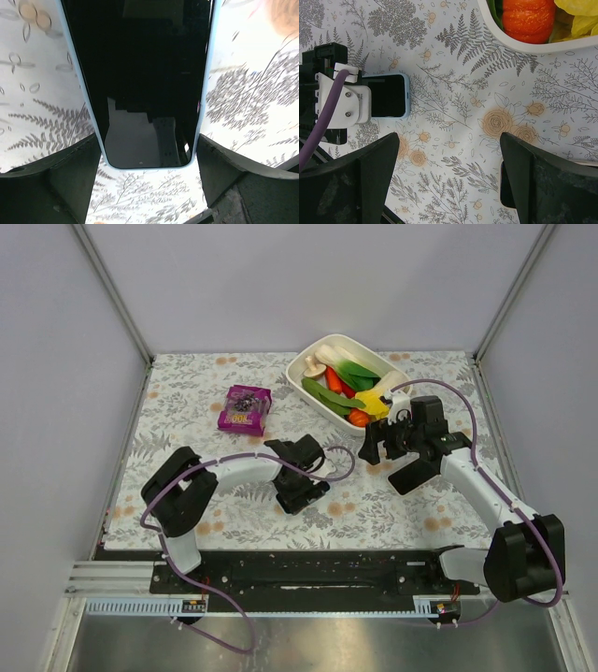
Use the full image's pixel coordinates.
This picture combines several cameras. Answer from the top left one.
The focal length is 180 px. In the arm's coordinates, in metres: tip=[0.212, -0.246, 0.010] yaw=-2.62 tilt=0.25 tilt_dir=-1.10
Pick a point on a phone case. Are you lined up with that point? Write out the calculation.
Phone case: at (77, 70)
Where the gripper would land: (147, 137)
Error right in the image ≈ -0.040 m
Error up in the image ≈ 0.062 m
Image right, in the arm's axes = (cos(yaw), sin(yaw)) = (cos(-2.62), sin(-2.62)) = (-0.867, -0.498)
Image up, in the arm's axes = (-sin(yaw), cos(yaw)) = (0.498, -0.867)
Move = error right · image right + error up · image up = -0.040 · (-0.867, -0.498) + 0.062 · (0.498, -0.867) = (0.066, -0.034) m
Target = tip + move = (0.212, -0.246) + (0.066, -0.034) = (0.278, -0.280) m
Distance to move = √(0.066² + (-0.034)²) = 0.074 m
Lined up (within 0.02 m)? 0.074 ≥ 0.02, so no
